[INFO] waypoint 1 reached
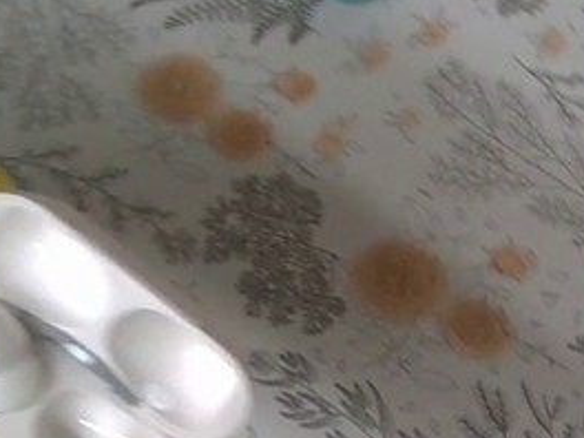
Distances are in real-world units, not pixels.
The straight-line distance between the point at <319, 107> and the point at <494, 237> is 0.109 m.
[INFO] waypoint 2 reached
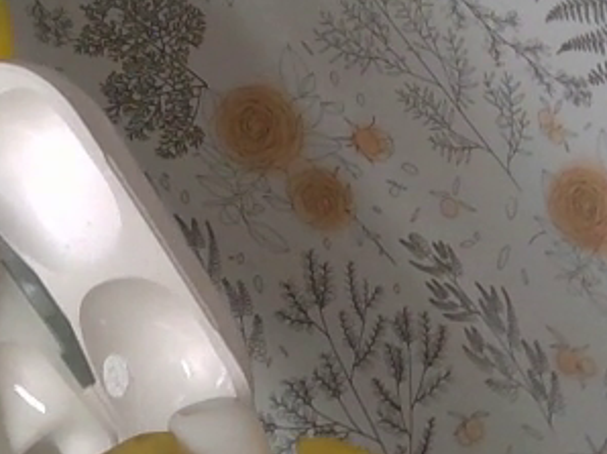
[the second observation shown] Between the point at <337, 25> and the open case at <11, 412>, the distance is 0.306 m.
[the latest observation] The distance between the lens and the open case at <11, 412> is 0.103 m.
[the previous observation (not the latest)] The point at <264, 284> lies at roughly 0.389 m from the camera.
